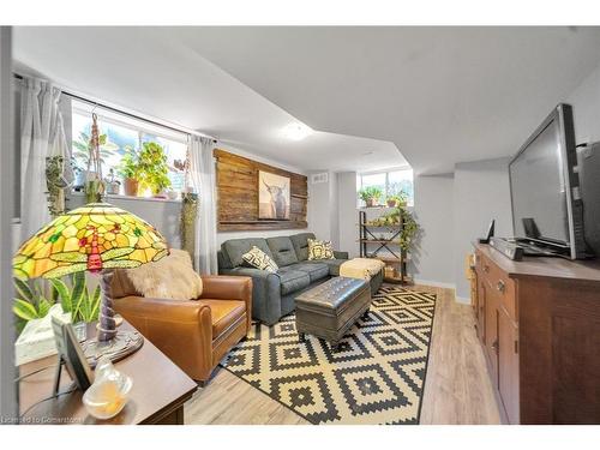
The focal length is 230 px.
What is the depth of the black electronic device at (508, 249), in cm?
113.9
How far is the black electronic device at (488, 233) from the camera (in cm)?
195.5
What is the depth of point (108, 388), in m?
0.572
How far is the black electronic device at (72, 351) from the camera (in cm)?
63.5
